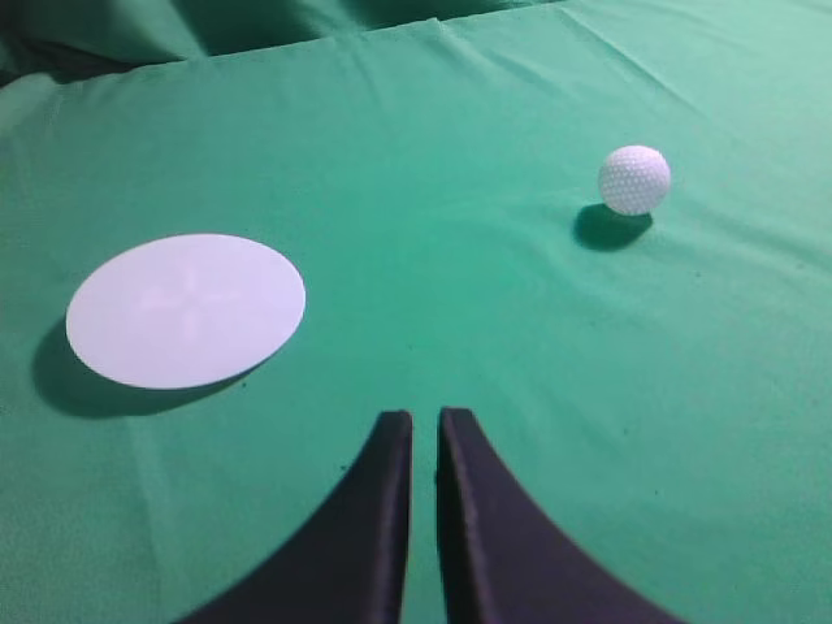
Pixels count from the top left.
<question>Approach-axis distance from fingertips to the round white plate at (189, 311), please. Give it in inches. Leave out the unit.</question>
<answer>8.3</answer>
<question>I want to touch the white dimpled ball. How should I move, in my own frame (inches)? Leave out the unit. Positive means left and down and forward.</question>
<answer>[-4.6, -0.1, +10.0]</answer>
<question>Where does the round white plate sit, left or right, with respect to the gripper?</question>
<answer>left</answer>
